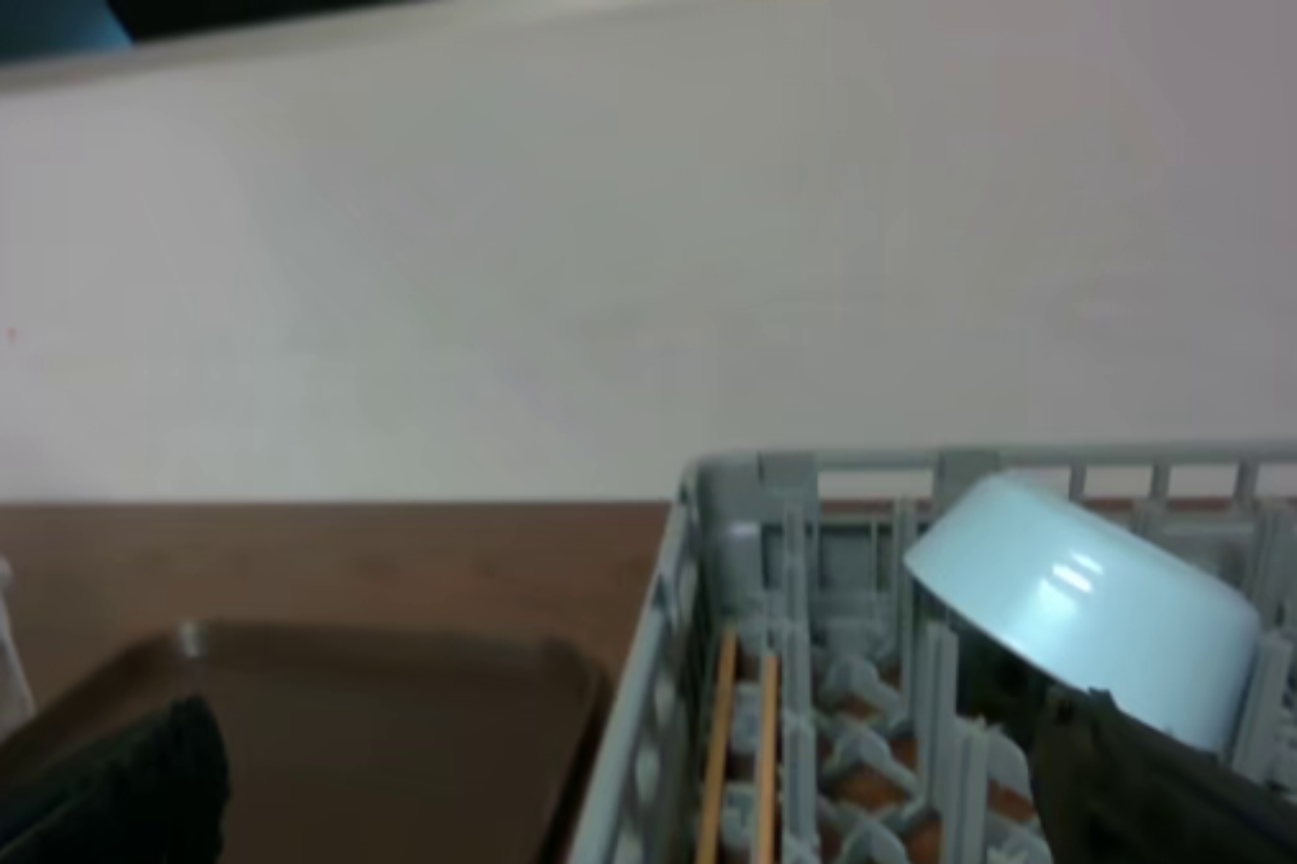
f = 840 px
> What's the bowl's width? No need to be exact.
About 2 inches
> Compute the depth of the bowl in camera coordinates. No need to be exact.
About 10 inches
